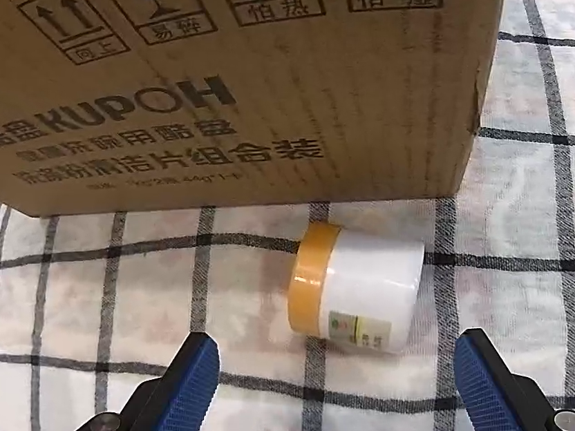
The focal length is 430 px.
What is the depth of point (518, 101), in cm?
17.7
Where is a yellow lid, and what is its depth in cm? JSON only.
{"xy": [310, 279], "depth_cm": 13.0}
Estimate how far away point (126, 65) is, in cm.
8.4
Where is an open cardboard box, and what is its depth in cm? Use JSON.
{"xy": [216, 41], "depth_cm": 7.9}
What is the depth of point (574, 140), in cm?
16.7
